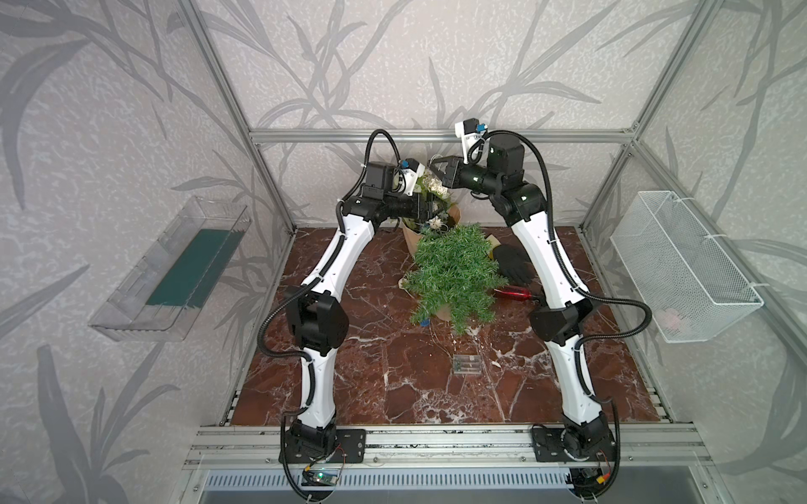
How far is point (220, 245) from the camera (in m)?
0.684
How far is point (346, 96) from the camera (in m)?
0.894
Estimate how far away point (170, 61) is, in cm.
69.4
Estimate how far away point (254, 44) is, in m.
0.786
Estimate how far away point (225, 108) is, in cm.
87.3
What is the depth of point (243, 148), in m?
0.967
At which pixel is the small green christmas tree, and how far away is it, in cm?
(455, 278), 75.9 cm
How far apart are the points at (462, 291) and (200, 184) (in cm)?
72.2
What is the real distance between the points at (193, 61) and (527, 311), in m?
1.141
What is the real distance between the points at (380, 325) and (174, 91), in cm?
78.1
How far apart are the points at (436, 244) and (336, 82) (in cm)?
55.5
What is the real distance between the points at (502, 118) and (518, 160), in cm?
43.9
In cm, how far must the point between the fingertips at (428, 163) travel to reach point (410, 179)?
6.6
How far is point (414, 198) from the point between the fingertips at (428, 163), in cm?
8.9
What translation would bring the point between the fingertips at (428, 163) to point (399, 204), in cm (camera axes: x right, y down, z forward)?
-6.8, 9.7, 0.7
